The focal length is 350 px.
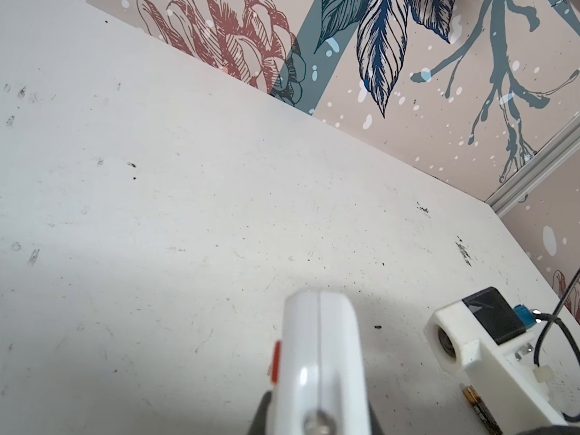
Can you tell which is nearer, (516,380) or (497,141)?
(516,380)

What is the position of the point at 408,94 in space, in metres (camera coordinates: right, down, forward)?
(0.227, -0.220, 0.646)

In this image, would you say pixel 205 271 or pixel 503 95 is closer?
pixel 205 271

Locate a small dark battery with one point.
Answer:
[480,410]

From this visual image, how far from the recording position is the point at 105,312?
214mm

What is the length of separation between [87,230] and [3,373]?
92mm

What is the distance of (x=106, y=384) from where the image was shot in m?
0.191

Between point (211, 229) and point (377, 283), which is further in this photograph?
point (377, 283)

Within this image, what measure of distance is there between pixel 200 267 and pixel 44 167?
12.7cm

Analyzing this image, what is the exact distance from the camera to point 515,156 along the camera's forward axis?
0.793m

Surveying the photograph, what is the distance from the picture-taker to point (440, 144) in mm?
735

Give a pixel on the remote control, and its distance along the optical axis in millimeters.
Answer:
(320, 377), 67 millimeters

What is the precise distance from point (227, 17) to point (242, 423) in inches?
19.40

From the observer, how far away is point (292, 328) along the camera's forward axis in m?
0.075

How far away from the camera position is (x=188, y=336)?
23.0 centimetres

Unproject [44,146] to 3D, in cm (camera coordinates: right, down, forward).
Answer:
(-18.0, -5.0, 26.9)

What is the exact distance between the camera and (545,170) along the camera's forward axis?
78.2 centimetres

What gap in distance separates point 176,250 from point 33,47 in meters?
0.236

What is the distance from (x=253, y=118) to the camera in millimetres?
472
